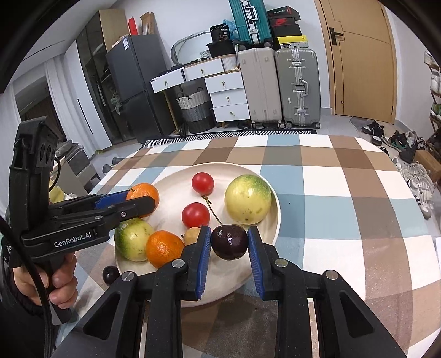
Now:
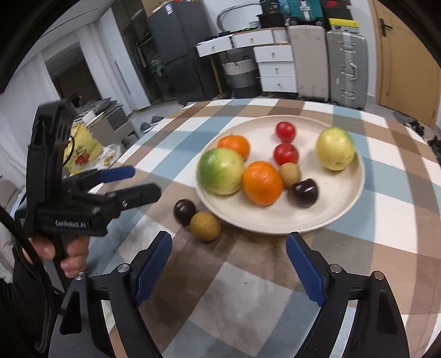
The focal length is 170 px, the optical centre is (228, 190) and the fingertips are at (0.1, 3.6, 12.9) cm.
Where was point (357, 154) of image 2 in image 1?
[276, 200]
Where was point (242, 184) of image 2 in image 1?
[148, 254]
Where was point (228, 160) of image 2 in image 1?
[131, 233]
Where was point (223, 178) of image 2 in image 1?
[130, 249]
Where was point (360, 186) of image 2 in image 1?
[274, 238]
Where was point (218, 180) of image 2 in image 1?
[127, 251]
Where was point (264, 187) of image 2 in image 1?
[162, 259]
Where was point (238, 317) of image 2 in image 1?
out of view
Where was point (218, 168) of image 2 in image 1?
[124, 241]
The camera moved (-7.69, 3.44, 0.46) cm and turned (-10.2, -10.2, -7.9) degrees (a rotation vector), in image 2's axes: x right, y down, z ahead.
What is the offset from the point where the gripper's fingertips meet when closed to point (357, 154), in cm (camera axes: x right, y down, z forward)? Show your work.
Same point in image 1: (276, 200)
Lens distortion: too large to triangulate
Estimated depth: about 16.0 cm
Right of the camera: about 15.8 cm
Down from the camera: about -4.5 cm
From the fingertips = (right, down, depth) - fingertips = (15.8, -4.5, 16.0) - (0.1, 3.6, 12.9) = (15.7, -8.1, 3.1) cm
Between the fingers? no
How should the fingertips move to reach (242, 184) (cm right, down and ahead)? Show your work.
Same point in image 1: (148, 254)
Lens distortion: too large to triangulate
Estimated depth: about 17.5 cm
Right of the camera = (x - centre x) * depth / focal length = (242 - 228) * 17.5 / 170 = 1.4 cm
Down from the camera = (y - centre y) * depth / focal length = (184 - 190) * 17.5 / 170 = -0.6 cm
From the fingertips = (right, down, depth) - fingertips = (1.4, -0.6, 17.5) - (0.1, 3.6, 12.9) = (1.3, -4.2, 4.6) cm
Between the fingers? no
